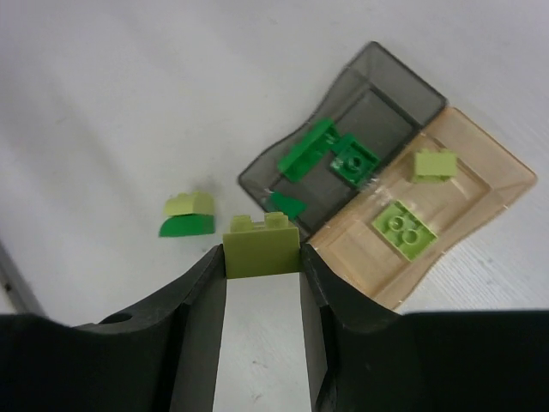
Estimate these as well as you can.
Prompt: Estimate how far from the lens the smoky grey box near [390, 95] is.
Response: 31.5 centimeters

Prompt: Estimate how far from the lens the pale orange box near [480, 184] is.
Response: 29.9 centimeters

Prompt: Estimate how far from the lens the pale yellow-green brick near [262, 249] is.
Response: 14.1 centimeters

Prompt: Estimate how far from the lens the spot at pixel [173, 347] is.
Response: 7.0 centimeters

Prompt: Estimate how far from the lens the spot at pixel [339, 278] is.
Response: 10.2 centimeters

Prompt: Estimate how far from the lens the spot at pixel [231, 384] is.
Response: 34.3 centimeters

